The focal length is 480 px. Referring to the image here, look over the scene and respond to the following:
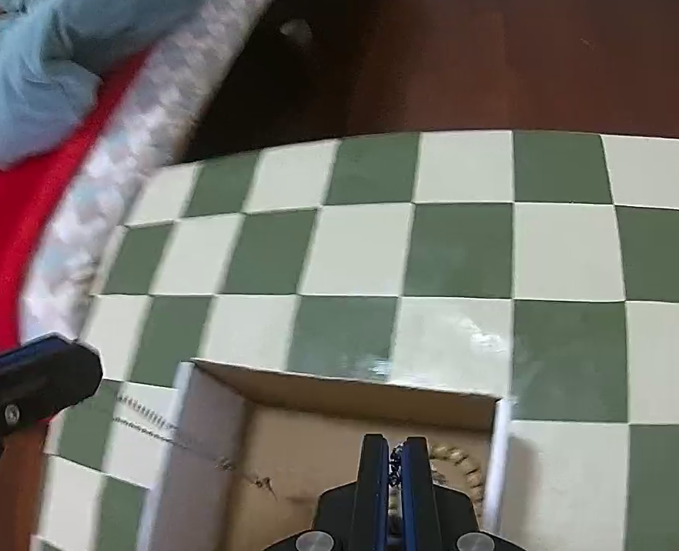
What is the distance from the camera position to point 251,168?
1.457ft

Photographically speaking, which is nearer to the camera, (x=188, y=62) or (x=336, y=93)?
(x=188, y=62)

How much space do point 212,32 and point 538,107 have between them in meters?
0.716

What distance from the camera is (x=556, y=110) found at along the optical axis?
0.955m

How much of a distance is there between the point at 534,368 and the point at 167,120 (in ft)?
1.803

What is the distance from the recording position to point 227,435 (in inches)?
11.63

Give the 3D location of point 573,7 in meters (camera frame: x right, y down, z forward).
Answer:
(0.669, -0.842, 1.148)

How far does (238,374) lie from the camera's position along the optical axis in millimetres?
268

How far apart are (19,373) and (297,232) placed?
282mm

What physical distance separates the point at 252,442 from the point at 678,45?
4.674ft

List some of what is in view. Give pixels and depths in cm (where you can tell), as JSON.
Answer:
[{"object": "silver chain", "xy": [158, 419]}, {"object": "shallow cardboard box", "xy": [212, 445], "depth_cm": 28.2}, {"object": "bead bracelet", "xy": [459, 461]}]

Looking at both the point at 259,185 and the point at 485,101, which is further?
the point at 485,101

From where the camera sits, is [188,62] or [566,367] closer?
[566,367]

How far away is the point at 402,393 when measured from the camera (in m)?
0.224

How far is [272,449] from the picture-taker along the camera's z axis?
29.7cm

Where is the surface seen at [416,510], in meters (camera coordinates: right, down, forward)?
(0.015, 0.046, 0.085)

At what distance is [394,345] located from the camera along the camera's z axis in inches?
12.10

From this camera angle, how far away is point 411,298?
32.1 cm
